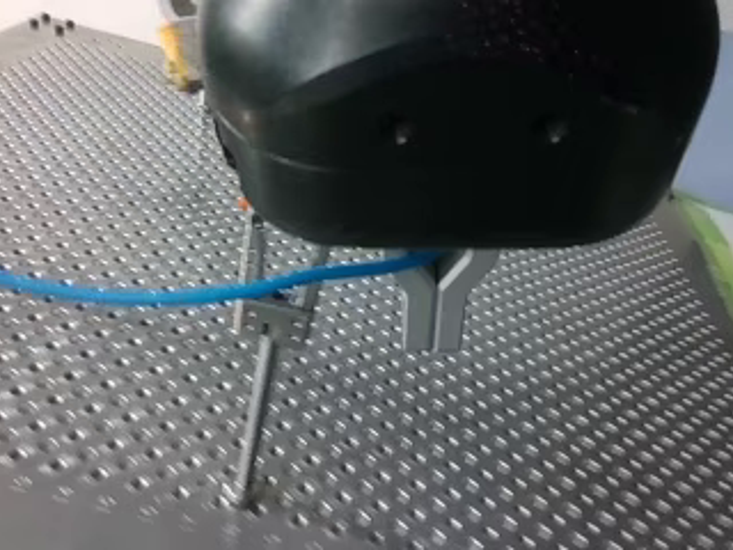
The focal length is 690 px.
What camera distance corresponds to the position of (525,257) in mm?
643

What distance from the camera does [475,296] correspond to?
0.57 metres

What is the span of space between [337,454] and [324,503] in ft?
0.12

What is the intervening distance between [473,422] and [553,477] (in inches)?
2.29

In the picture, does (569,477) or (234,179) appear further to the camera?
(234,179)

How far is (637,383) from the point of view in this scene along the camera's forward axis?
51.4 centimetres

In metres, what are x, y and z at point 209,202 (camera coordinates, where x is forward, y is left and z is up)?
(0.593, 0.133, 0.061)

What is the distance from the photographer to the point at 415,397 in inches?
17.62

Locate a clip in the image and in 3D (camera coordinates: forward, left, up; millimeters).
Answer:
(276,312), at (307, 40, -17)

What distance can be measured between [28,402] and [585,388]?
0.36m

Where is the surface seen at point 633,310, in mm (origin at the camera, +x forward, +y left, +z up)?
(607, -234, -31)

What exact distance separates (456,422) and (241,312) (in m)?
0.19

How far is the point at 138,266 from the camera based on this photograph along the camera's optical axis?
0.49 meters

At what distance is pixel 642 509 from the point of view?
407 millimetres

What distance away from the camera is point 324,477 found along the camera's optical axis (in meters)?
0.38

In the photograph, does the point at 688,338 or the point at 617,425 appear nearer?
the point at 617,425

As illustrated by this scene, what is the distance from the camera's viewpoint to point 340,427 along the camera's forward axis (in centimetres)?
41.4

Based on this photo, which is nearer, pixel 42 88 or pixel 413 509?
pixel 413 509
